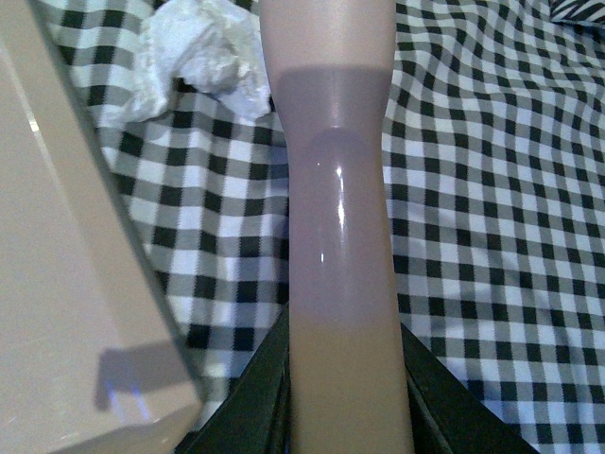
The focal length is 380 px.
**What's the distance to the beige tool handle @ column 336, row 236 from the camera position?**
81 mm

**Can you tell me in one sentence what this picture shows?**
A smooth, pale beige rod-like object stretches down the middle of the view over a dark and white checked cloth, with a crumpled white piece of material and a large pale surface to the left.

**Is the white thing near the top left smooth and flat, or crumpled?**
It is crumpled.

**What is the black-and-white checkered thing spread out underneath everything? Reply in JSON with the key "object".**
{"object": "checkered cloth"}

